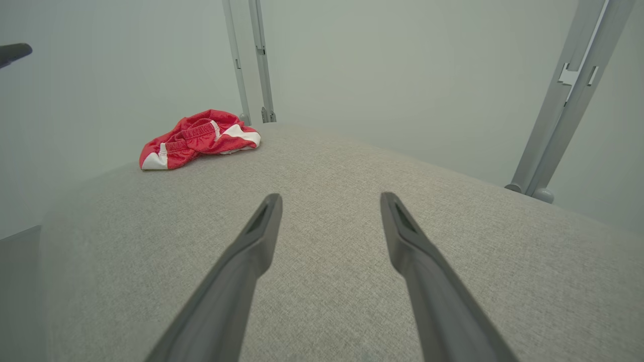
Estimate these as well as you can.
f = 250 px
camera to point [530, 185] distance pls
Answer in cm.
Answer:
Approximately 56.2 centimeters
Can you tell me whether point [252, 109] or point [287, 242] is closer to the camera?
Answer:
Point [287, 242]
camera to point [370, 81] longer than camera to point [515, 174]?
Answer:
Yes
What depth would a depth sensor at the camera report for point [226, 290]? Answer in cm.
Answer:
Approximately 6.4 centimeters
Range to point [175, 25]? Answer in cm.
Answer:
Approximately 82.2 centimeters
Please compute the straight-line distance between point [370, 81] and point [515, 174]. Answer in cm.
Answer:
Approximately 46.0 centimeters
